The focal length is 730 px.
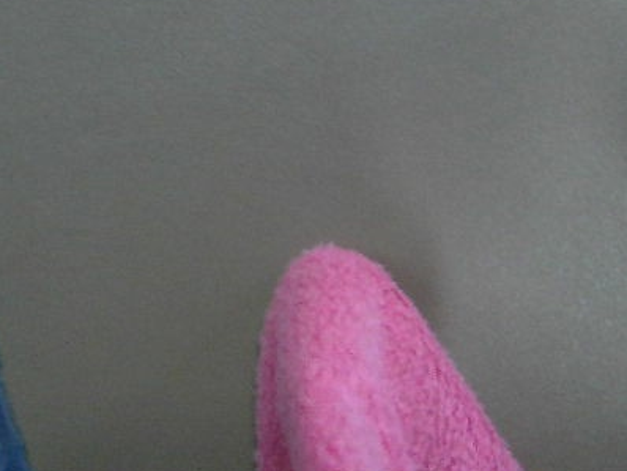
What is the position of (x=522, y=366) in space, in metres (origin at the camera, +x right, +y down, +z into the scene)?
(0.049, 0.031, 0.174)

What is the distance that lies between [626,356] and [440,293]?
0.047 meters

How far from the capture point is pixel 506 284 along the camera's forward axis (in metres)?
0.170

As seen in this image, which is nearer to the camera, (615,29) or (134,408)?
(615,29)

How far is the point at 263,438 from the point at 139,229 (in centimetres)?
6.0

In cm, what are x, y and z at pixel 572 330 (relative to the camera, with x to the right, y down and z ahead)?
(6.1, 2.2, 17.2)

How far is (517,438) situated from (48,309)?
11.6 centimetres

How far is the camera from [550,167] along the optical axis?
16.4 centimetres

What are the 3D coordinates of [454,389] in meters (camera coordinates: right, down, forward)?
(0.026, 0.029, 0.138)

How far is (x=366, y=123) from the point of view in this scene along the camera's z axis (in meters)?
0.162

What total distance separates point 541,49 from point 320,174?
56 mm

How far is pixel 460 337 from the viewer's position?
17.3 centimetres

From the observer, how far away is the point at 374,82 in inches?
6.30

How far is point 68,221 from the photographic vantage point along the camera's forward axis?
168 mm

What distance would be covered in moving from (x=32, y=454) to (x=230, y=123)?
9.4 cm

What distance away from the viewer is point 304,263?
0.534 feet

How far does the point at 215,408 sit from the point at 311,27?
9.2 centimetres

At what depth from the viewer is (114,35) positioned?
15.8 cm

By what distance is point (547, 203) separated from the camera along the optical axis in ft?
0.543
